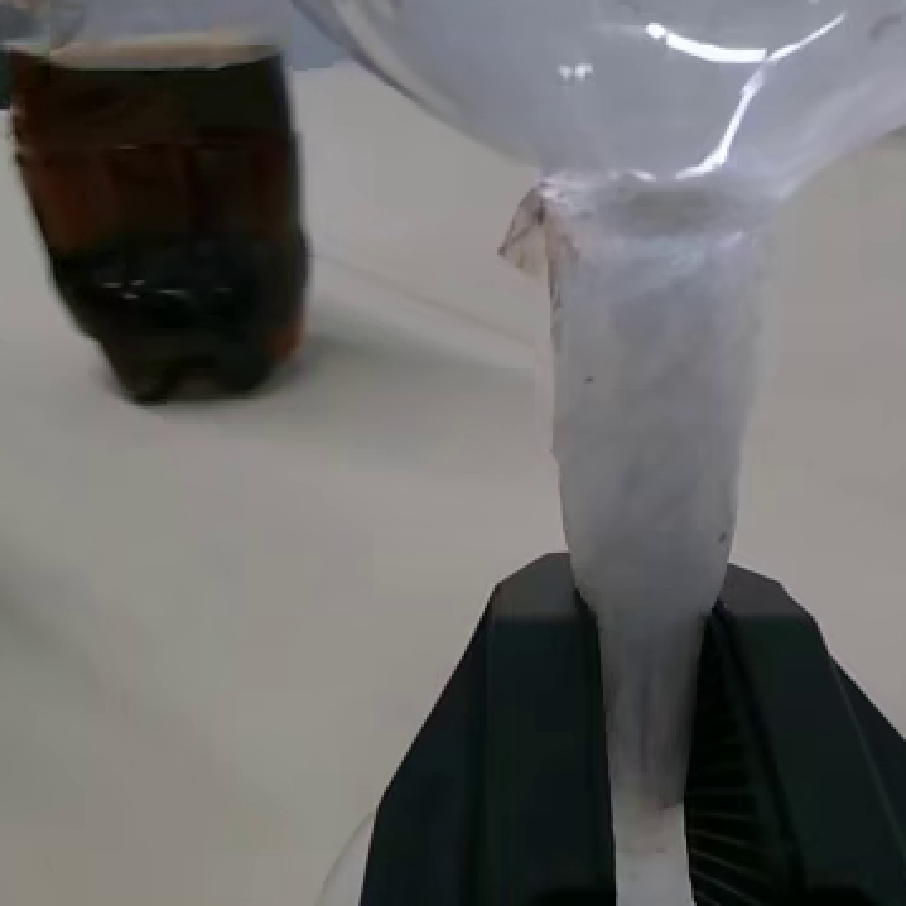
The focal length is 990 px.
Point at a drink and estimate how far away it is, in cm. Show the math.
Position in the image: (157, 147)
Endpoints: (146, 45), (179, 389)
Apparent size = √((179 - 146)² + (389 - 45)²) = 346 px
Actual size ≈ 8.8 cm
Distance = focal length · actual size / apparent size = 990 · 8.8 / 346 = 25.2 cm
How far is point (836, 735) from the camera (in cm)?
6.6
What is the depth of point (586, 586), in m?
0.08
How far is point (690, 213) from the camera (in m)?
0.07
